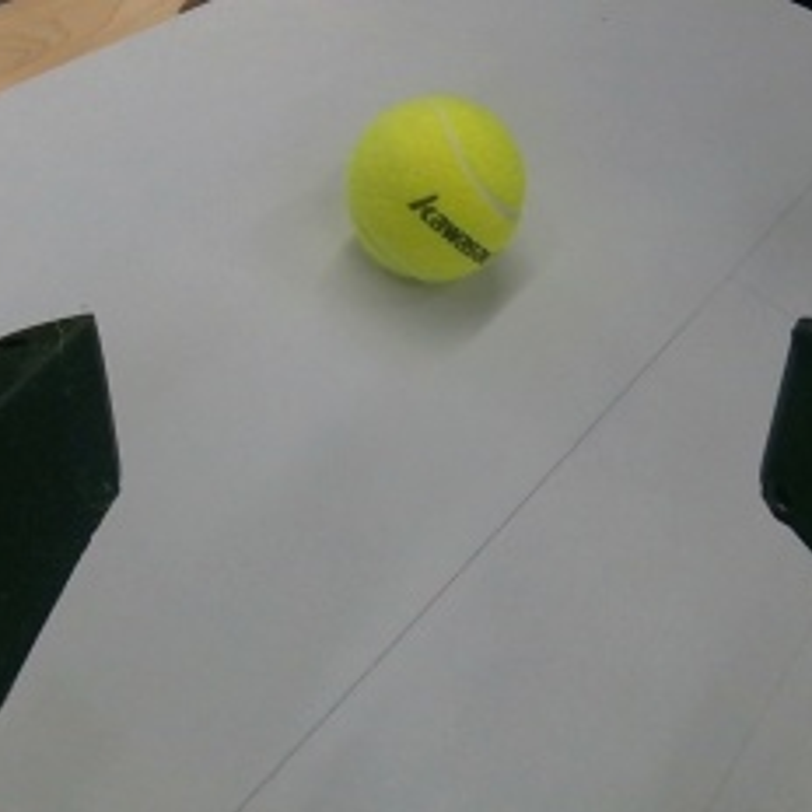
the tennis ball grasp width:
0.061 m.
